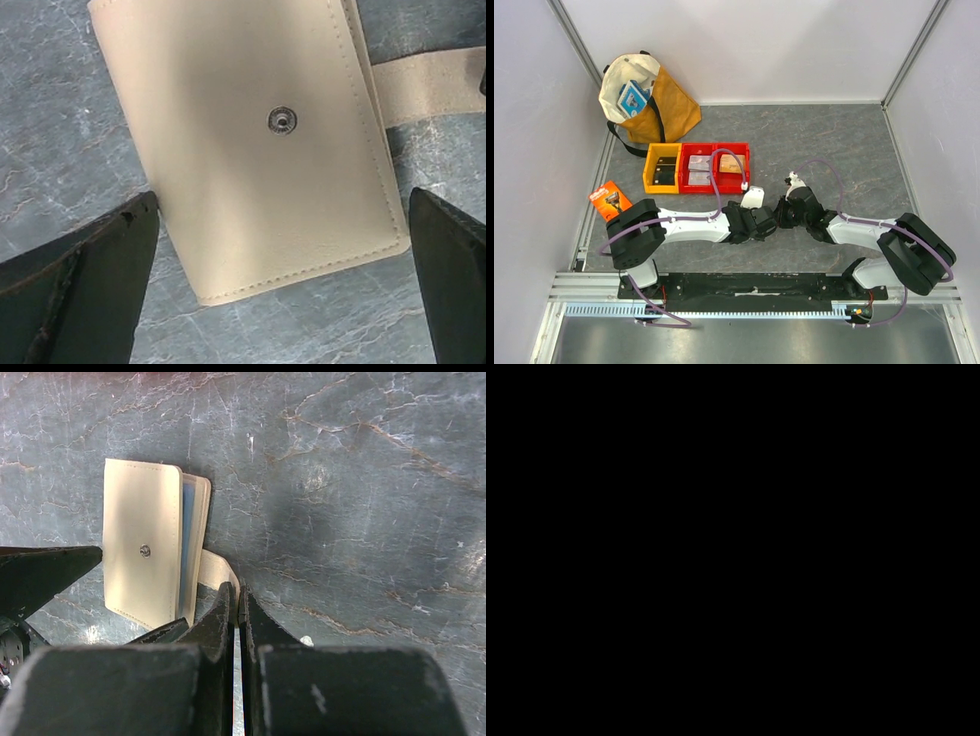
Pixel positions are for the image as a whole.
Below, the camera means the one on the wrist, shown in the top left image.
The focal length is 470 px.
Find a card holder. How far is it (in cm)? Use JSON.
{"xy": [258, 110], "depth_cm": 13.9}
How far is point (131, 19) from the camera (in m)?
0.136
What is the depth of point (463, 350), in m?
0.104
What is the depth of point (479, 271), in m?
0.094
